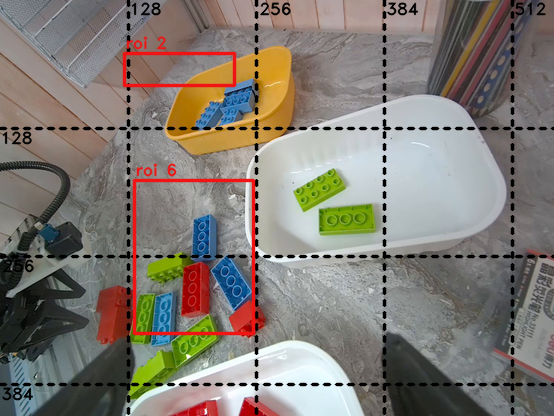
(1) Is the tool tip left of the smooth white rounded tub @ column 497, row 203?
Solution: yep
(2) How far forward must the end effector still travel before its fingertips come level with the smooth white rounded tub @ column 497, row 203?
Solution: roughly 4.9 inches
